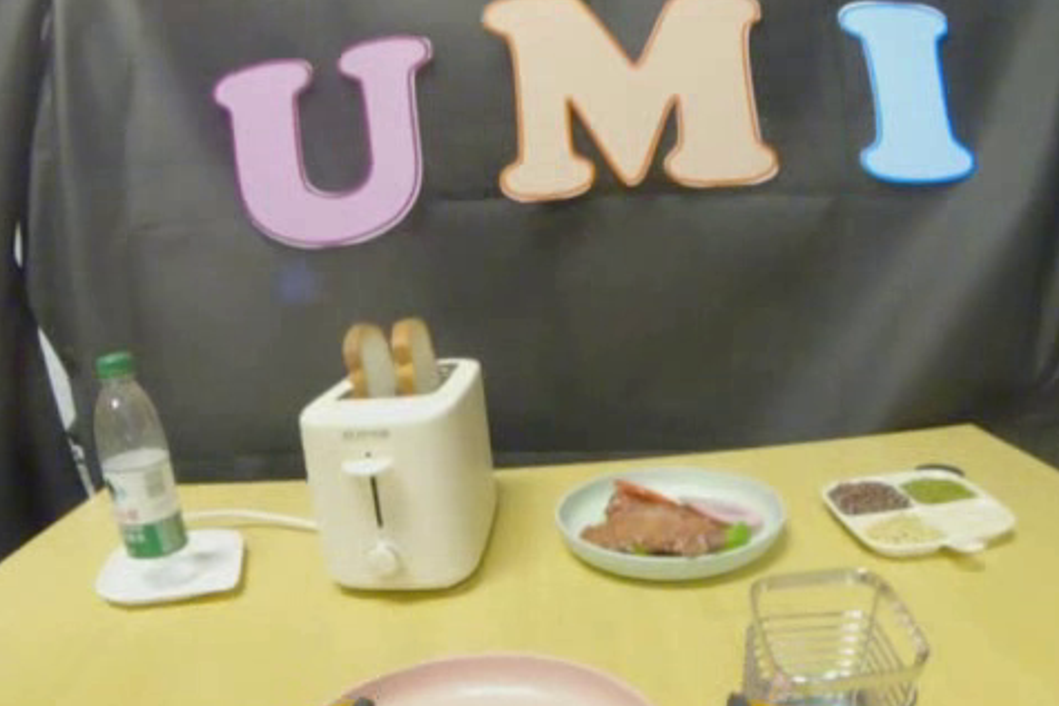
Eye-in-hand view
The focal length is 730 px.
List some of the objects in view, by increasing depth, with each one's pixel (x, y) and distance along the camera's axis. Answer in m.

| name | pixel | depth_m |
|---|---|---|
| white toaster | [404, 486] | 0.537 |
| plastic bottle | [137, 471] | 0.541 |
| white divided dish | [966, 524] | 0.571 |
| plate of food | [640, 522] | 0.607 |
| white coaster | [212, 562] | 0.624 |
| white divided dish | [721, 495] | 0.708 |
| colorful letter | [259, 101] | 0.819 |
| colorful letter | [915, 143] | 0.837 |

